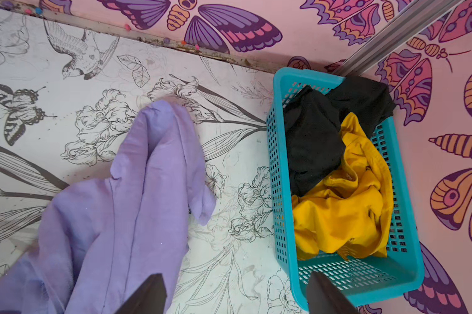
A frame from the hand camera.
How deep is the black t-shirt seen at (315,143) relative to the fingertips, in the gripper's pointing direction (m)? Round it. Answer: ~0.28 metres
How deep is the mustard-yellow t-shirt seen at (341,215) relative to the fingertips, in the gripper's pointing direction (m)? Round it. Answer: ~0.21 metres
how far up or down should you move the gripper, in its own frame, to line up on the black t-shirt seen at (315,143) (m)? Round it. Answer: Down 0.04 metres
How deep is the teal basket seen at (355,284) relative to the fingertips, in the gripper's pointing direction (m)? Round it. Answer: ~0.16 metres
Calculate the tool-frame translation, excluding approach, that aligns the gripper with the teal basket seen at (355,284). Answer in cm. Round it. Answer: Right 19 centimetres / down 22 centimetres
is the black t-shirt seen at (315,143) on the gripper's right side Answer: Yes
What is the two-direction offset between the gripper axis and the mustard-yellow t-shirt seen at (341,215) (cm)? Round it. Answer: Right 16 centimetres / down 13 centimetres
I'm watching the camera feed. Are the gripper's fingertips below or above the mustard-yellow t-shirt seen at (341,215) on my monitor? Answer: Below
